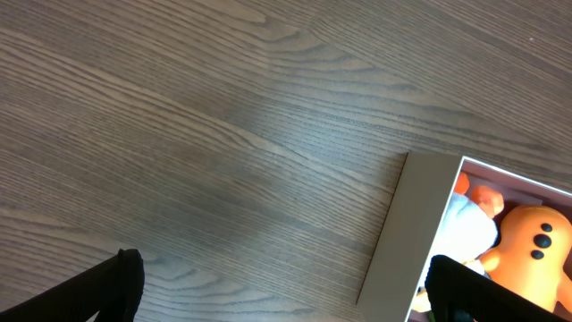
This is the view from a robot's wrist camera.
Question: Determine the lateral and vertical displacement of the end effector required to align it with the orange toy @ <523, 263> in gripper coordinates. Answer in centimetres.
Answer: 24.7cm to the right, 15.5cm down

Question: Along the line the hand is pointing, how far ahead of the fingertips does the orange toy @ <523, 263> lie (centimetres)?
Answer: ~15.3cm

